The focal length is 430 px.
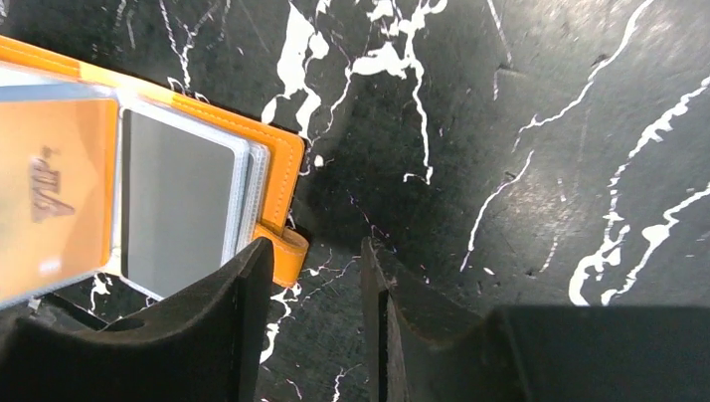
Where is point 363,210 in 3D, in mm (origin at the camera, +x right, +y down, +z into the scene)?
(3, 4, 175)

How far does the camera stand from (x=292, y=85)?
0.529ft

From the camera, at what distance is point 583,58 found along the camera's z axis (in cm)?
13.8

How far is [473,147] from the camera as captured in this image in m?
0.156

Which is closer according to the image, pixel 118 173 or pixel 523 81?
pixel 523 81

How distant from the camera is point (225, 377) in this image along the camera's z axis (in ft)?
0.274

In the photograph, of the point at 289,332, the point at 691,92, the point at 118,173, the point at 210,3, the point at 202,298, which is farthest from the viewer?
the point at 289,332

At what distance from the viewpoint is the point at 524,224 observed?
0.162 meters

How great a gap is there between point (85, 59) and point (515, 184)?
0.182 metres

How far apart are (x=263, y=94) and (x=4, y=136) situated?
3.56 inches

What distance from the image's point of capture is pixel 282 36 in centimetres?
15.5

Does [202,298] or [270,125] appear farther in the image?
[270,125]

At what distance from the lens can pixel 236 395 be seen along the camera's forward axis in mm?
92

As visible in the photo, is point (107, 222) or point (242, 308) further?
point (107, 222)

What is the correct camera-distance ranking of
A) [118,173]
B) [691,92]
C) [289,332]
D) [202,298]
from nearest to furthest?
[202,298]
[691,92]
[118,173]
[289,332]

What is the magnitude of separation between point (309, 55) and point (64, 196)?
0.367ft

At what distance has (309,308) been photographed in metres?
0.200

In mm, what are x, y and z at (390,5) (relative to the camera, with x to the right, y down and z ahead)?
(12, -65, 144)

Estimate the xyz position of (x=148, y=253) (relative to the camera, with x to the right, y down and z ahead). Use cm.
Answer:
(-9.4, 2.4, 19.2)

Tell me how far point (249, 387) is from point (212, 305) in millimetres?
34

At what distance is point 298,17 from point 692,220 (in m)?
0.152

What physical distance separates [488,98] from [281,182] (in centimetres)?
8.3

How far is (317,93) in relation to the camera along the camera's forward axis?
0.526 feet
